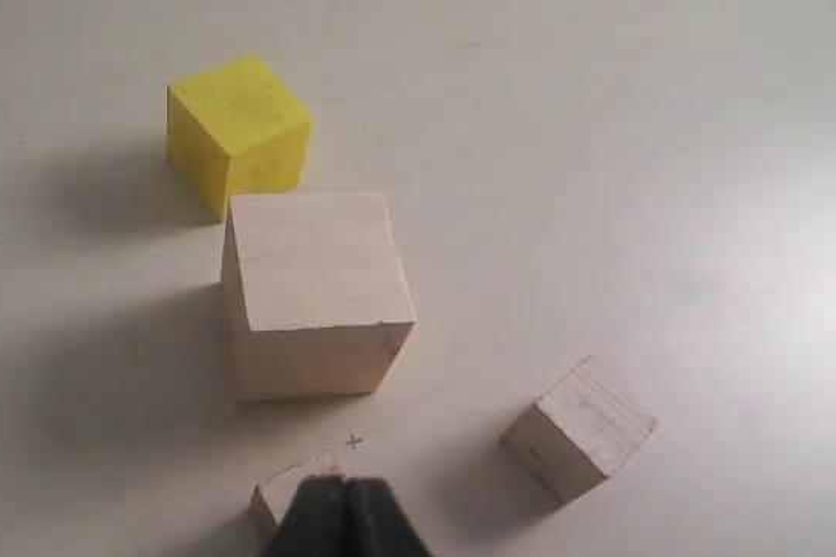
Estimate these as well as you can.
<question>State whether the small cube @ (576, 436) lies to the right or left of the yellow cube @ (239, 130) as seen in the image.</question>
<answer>right</answer>
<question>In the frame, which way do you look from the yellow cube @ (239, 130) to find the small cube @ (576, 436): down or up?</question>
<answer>down</answer>
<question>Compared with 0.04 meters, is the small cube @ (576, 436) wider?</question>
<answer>yes</answer>
